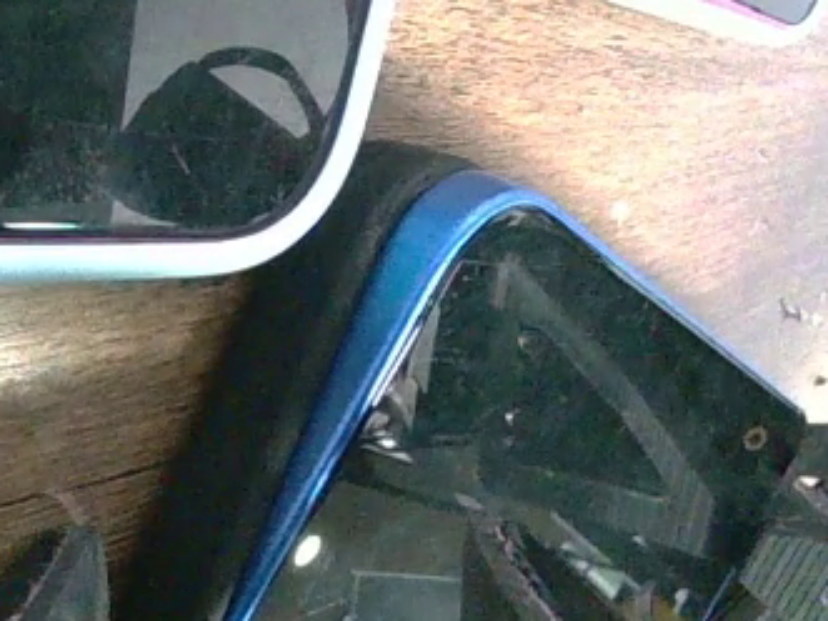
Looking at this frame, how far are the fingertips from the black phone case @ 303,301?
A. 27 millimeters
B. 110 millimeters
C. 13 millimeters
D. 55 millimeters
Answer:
A.
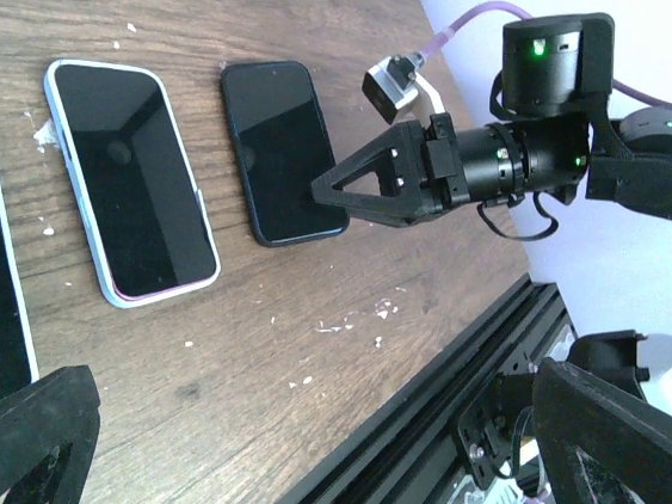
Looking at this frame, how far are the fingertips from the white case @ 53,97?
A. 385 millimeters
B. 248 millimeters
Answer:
B.
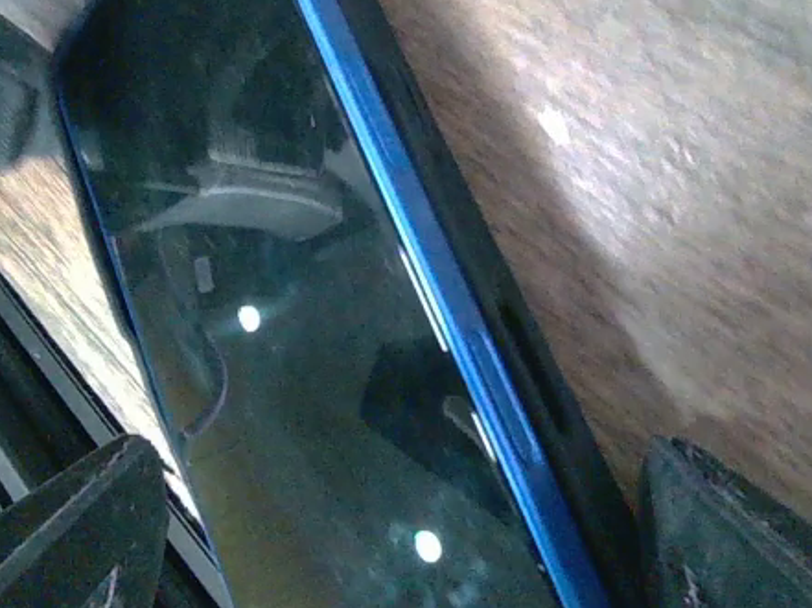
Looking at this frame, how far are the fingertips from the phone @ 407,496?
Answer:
3 millimeters
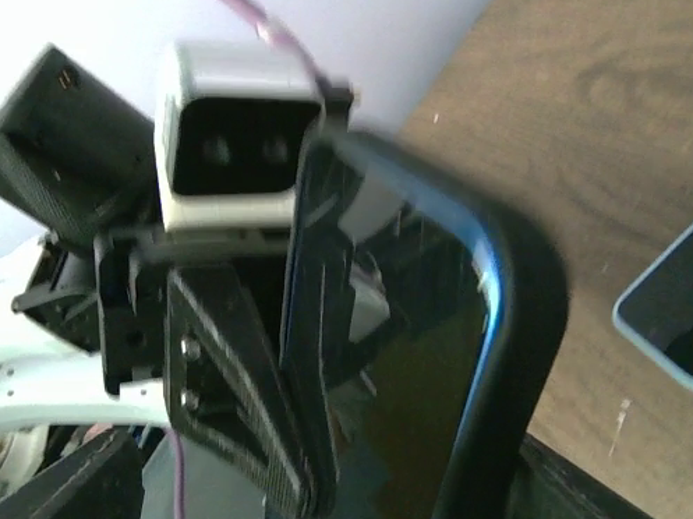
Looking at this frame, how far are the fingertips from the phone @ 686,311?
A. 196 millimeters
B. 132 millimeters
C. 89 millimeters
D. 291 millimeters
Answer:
D.
